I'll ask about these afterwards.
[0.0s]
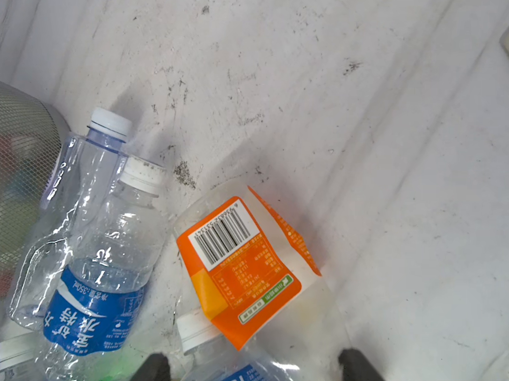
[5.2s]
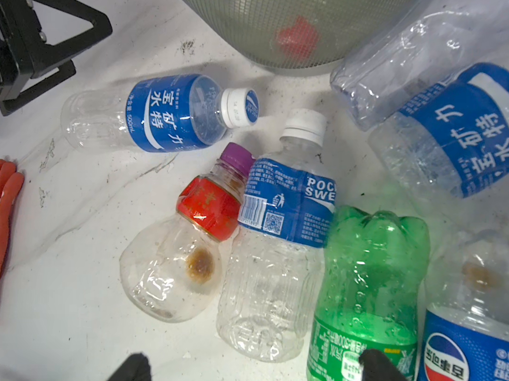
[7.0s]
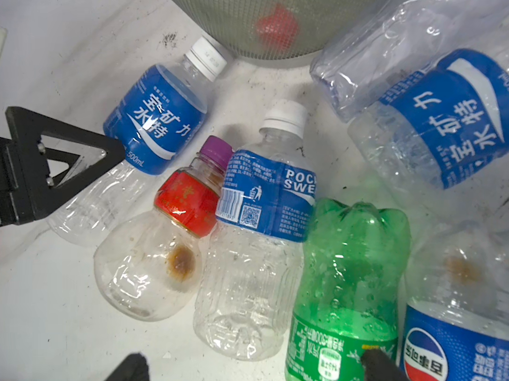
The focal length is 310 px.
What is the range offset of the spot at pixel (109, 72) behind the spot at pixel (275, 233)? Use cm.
About 17.4cm.

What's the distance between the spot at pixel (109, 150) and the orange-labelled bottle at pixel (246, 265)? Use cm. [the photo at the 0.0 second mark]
About 15.5cm.

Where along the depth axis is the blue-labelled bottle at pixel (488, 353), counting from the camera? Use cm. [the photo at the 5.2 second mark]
About 15.1cm.

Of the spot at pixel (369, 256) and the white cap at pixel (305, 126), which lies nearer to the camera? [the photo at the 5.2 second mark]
The spot at pixel (369, 256).

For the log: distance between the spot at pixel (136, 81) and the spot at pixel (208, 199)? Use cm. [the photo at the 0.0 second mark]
About 14.1cm.

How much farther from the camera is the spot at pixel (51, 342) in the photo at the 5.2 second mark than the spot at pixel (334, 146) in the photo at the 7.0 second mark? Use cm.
13.1cm.

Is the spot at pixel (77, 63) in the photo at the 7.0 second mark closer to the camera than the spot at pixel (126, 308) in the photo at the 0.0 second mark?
No.

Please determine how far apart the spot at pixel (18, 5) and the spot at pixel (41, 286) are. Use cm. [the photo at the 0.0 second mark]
About 35.5cm.

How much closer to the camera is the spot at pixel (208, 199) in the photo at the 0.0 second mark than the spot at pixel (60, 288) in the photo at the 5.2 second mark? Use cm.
12.4cm.

